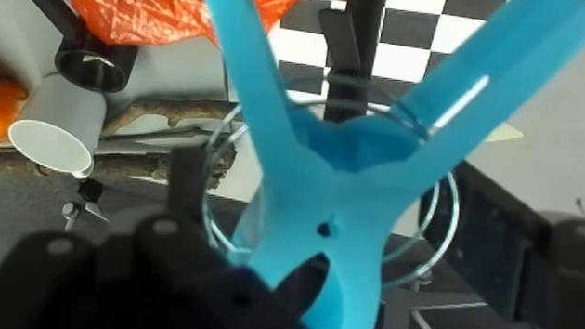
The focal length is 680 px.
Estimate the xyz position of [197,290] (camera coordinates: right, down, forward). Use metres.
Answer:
(-0.014, 0.018, 0.099)

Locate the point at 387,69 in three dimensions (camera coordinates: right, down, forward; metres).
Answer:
(0.077, -0.080, 0.580)

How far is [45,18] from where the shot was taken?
0.593 meters

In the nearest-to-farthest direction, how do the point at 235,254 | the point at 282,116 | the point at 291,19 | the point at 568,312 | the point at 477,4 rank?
1. the point at 568,312
2. the point at 282,116
3. the point at 235,254
4. the point at 477,4
5. the point at 291,19

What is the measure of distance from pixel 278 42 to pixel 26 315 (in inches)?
19.64

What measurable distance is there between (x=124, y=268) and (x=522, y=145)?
1.848ft

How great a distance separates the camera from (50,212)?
2566 millimetres

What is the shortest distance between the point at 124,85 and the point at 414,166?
0.481 meters

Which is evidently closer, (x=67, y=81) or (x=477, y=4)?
(x=477, y=4)

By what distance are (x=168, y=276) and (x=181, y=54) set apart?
514 millimetres

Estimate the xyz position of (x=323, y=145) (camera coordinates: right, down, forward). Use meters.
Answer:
(0.007, -0.004, 0.156)

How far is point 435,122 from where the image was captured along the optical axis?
6.09 inches

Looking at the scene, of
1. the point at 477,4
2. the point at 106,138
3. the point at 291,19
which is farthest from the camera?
the point at 106,138

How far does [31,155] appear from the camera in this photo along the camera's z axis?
67.0cm

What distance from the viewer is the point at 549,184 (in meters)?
0.676

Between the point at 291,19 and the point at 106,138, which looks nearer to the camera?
the point at 291,19

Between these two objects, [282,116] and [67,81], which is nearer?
[282,116]

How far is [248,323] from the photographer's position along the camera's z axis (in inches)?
3.68

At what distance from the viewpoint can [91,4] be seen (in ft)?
1.712

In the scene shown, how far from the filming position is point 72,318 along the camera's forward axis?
4.36 inches

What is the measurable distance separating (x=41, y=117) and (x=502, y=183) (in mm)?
440

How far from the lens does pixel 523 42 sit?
14.7 cm

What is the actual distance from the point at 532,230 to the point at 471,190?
18 mm
